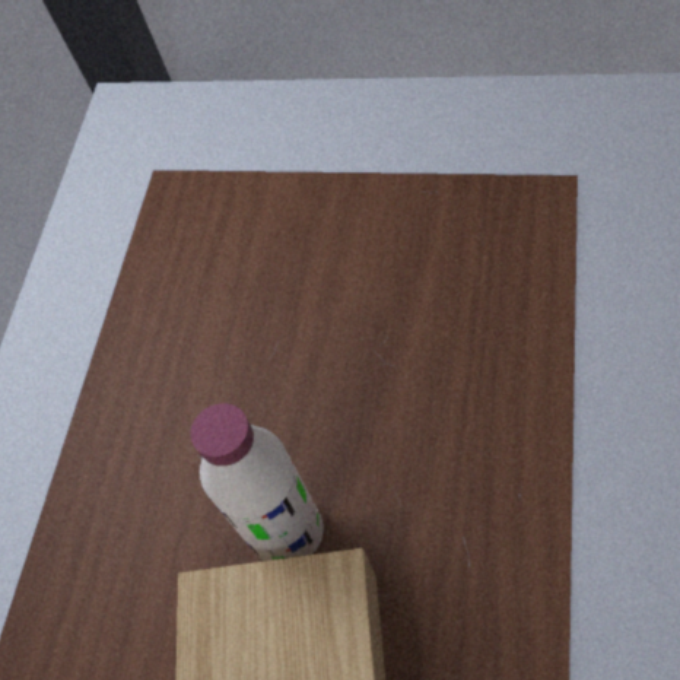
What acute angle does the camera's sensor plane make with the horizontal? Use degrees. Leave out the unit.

33

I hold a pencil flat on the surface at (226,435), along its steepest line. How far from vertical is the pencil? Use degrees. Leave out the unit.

90

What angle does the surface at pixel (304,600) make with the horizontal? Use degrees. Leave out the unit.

0

